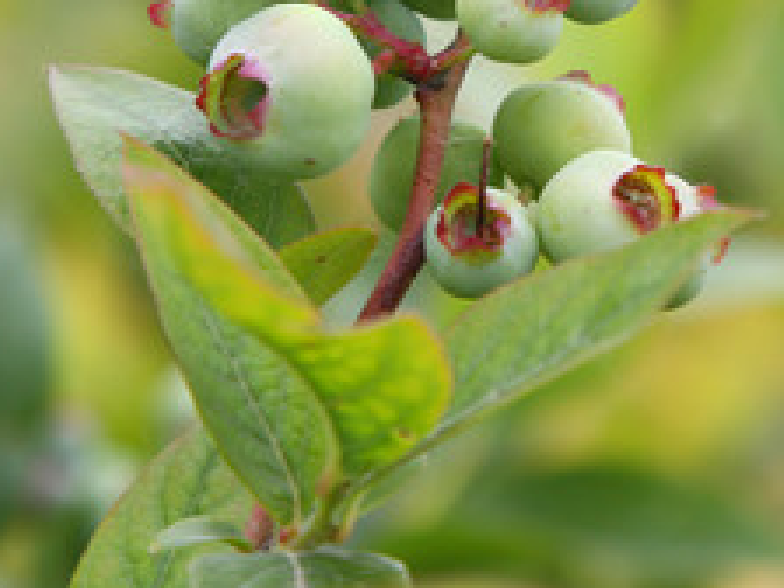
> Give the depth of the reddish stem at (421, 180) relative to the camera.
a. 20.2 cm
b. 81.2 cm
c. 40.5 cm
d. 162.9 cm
a. 20.2 cm
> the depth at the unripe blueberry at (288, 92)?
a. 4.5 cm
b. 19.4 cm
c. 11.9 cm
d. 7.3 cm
b. 19.4 cm
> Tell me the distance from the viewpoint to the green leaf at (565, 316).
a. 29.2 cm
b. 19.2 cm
b. 19.2 cm
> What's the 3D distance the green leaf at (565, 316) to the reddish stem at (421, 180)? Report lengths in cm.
1.5 cm.
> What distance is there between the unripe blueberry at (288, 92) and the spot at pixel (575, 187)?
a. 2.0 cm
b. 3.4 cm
a. 2.0 cm
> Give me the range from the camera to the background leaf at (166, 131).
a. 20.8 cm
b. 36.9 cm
a. 20.8 cm
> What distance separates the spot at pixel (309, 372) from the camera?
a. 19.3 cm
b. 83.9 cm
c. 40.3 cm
a. 19.3 cm
